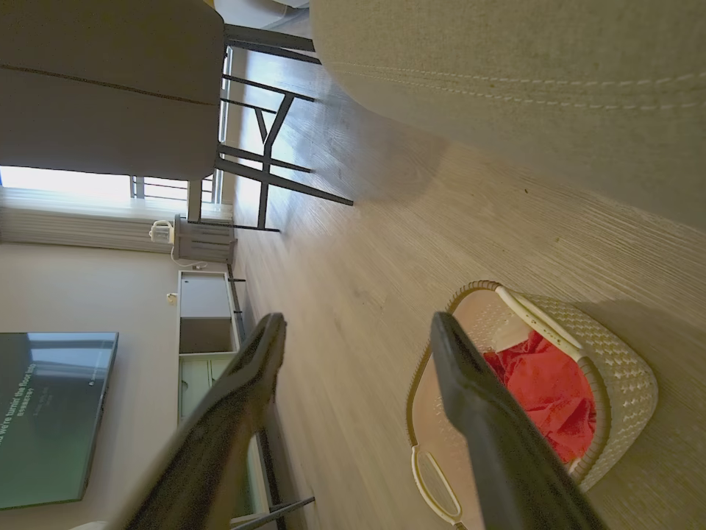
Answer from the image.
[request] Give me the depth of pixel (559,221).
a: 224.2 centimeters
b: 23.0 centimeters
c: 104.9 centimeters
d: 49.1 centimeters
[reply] d
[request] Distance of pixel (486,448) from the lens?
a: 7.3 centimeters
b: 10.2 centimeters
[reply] a
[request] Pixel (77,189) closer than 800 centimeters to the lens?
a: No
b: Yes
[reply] b
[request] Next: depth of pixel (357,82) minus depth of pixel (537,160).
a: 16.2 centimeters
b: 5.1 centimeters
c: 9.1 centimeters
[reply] a
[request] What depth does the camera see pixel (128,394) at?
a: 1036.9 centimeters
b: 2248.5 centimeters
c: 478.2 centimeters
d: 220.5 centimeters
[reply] d
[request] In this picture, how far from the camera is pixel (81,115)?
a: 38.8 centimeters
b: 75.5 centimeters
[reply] b
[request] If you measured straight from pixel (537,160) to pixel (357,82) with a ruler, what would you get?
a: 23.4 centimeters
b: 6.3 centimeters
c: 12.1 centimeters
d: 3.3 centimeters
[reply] a
